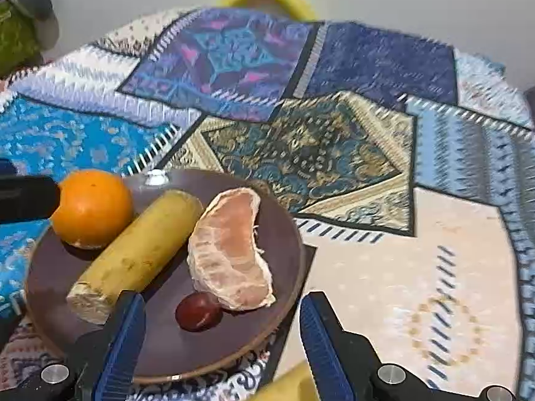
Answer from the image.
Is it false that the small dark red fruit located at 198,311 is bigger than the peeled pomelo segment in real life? Yes.
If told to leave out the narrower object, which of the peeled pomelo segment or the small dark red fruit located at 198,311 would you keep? The peeled pomelo segment.
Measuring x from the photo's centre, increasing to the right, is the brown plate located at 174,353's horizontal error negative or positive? Negative.
